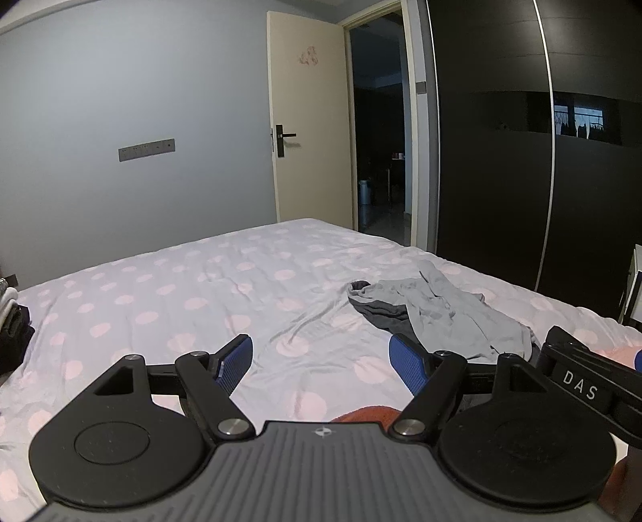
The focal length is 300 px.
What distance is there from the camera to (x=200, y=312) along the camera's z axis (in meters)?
0.73

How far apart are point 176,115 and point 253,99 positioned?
0.58 m

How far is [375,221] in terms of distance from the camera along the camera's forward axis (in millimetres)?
3741

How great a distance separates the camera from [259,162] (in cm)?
213.7

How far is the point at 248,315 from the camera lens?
0.72 metres

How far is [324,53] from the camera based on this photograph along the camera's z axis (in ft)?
6.81

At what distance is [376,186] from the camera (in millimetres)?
4190

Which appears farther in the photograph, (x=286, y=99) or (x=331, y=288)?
(x=286, y=99)

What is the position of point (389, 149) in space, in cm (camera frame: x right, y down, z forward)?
(95.0, -170.0, 392.7)

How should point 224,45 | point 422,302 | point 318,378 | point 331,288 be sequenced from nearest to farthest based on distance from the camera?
point 318,378 → point 422,302 → point 331,288 → point 224,45

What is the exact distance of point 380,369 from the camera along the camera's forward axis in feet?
1.74

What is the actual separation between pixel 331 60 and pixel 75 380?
2722 mm

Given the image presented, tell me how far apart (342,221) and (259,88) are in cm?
135.6

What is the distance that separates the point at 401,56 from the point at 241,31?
2023mm

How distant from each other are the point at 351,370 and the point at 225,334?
0.29m

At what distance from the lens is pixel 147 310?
736 millimetres

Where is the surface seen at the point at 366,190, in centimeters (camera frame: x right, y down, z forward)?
(62.6, -113.4, 417.1)

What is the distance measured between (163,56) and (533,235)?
8.835ft

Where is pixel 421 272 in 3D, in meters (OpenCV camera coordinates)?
(0.305, 0.007, 0.886)

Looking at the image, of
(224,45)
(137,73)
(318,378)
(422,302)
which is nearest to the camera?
(318,378)

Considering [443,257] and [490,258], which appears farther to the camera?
[443,257]

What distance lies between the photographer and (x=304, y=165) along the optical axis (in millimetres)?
2299

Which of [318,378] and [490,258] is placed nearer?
[318,378]
